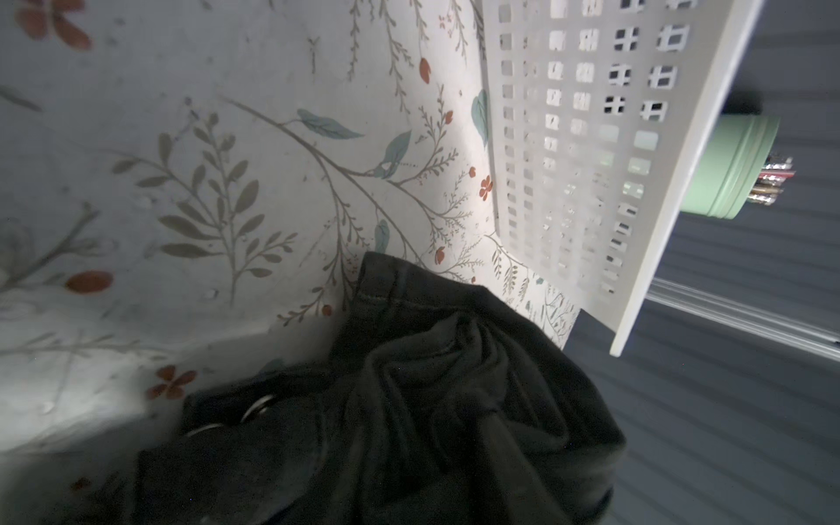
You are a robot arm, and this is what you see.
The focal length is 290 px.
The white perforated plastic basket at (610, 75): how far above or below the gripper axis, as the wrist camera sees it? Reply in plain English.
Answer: Relative to where the jaws point in the wrist view, the white perforated plastic basket is 97 millimetres up.
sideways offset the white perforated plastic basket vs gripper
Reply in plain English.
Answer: To line the gripper up with the white perforated plastic basket, it needs to move 76 millimetres to the right.
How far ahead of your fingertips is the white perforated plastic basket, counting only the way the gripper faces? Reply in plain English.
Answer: Counting only the direction the gripper points, the white perforated plastic basket is ahead of the jaw tips by 73 millimetres.
